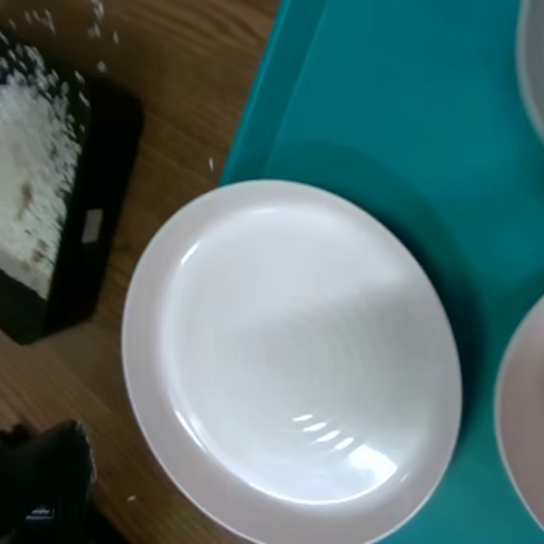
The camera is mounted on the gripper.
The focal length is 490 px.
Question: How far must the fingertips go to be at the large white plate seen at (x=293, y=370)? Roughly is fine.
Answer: 17 cm

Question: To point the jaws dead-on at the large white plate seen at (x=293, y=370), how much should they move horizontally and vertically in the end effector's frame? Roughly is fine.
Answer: 2 cm to the left and 9 cm down

